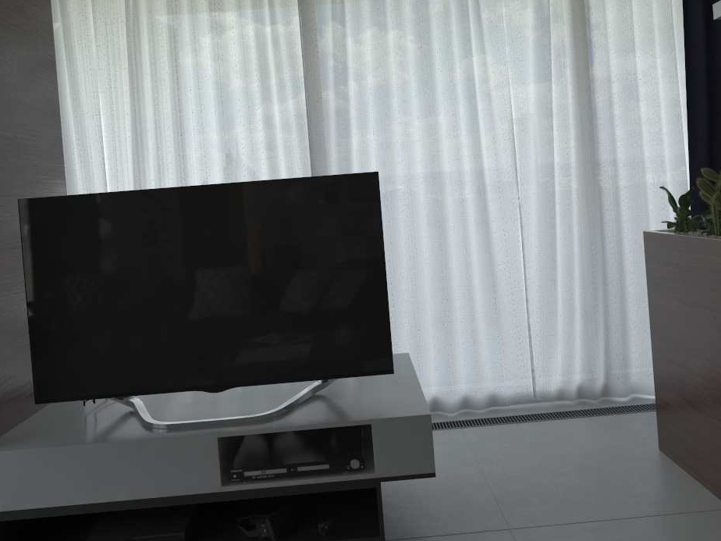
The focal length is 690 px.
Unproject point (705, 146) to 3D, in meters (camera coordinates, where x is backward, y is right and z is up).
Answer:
(-3.60, 1.84, 0.66)

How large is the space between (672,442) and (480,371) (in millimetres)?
1077

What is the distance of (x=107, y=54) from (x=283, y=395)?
2186mm

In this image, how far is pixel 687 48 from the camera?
357cm

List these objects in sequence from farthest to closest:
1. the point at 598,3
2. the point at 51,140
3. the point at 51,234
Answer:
the point at 598,3, the point at 51,140, the point at 51,234

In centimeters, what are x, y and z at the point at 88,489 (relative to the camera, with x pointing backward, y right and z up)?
(-224, -85, -68)

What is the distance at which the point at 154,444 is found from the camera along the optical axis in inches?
87.9

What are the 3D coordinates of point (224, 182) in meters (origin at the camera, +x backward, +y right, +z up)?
(-3.69, -0.73, 0.47)

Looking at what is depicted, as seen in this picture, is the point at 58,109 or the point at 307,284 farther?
the point at 58,109

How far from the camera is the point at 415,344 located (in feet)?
12.3

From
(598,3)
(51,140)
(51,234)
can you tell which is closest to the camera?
(51,234)

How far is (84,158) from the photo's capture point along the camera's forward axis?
12.0ft

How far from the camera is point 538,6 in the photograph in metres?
3.55

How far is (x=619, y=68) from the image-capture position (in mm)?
3651

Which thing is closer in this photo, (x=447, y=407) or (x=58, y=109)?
(x=58, y=109)

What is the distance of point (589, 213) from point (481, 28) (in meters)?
1.15

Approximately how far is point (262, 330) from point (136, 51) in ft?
6.49

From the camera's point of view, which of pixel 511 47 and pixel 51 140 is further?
pixel 511 47

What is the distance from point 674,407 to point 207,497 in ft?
6.19

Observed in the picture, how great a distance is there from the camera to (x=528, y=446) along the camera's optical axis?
3.26 metres

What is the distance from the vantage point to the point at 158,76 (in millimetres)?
3641

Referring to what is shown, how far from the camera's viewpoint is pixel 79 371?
2.42 meters

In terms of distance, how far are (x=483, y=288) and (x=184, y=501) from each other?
2033mm
